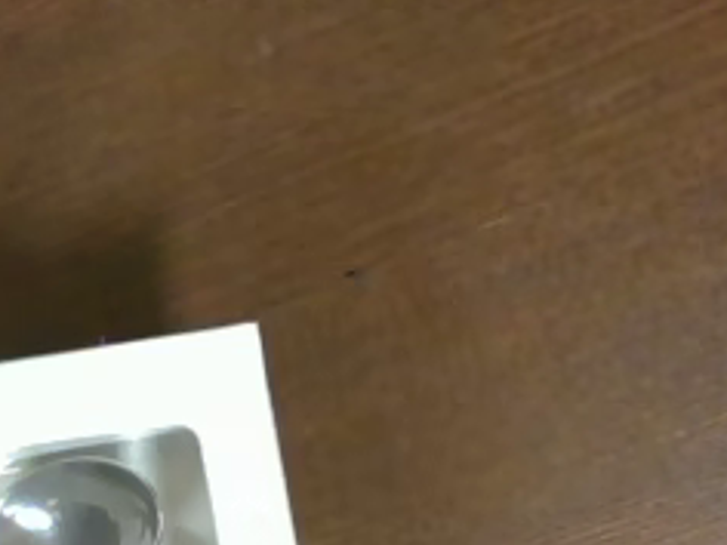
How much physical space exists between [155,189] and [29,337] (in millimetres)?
57

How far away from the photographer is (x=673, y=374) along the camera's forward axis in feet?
0.892

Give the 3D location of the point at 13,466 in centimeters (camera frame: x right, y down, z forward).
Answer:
(-10.0, 5.6, 27.7)

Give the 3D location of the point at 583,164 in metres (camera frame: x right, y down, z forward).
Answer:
(0.058, -0.028, 0.276)

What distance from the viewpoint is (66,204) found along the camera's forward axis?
0.285 m

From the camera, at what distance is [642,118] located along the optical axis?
0.904 ft

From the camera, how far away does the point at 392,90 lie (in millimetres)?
281

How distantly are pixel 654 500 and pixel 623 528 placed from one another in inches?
0.44

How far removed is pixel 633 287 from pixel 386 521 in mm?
92

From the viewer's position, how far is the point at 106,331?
283 mm

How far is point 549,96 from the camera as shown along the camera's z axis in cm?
27.8

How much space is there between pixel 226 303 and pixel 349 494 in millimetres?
64

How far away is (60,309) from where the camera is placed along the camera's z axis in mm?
284

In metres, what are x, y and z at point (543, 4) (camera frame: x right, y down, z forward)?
(0.048, -0.071, 0.279)

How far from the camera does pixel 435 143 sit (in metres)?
0.279

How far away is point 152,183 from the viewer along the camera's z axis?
28.4 centimetres

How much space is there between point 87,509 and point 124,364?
0.183 ft

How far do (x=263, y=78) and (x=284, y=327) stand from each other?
70 mm
